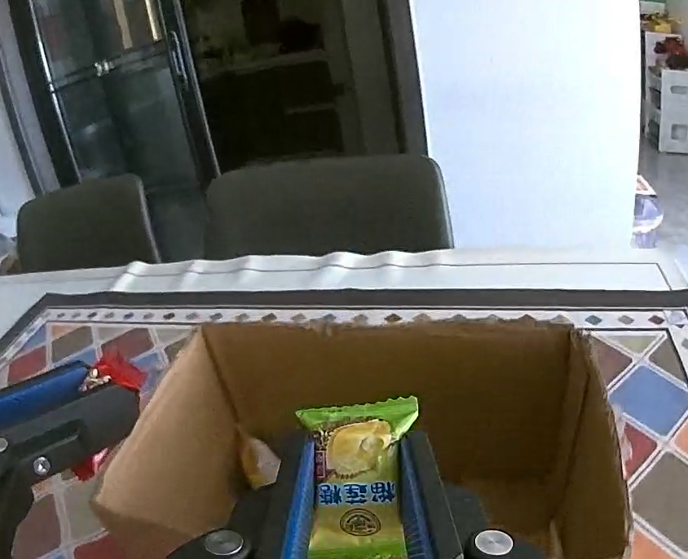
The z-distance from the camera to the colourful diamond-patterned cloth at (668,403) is 14 inches.
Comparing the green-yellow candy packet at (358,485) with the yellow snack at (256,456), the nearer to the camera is the green-yellow candy packet.
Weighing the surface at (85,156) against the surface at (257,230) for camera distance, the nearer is the surface at (257,230).
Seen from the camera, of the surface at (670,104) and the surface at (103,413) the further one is the surface at (670,104).
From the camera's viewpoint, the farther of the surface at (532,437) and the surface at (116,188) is the surface at (116,188).
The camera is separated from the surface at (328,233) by 28 inches.
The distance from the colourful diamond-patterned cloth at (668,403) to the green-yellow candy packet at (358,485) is 15 inches.
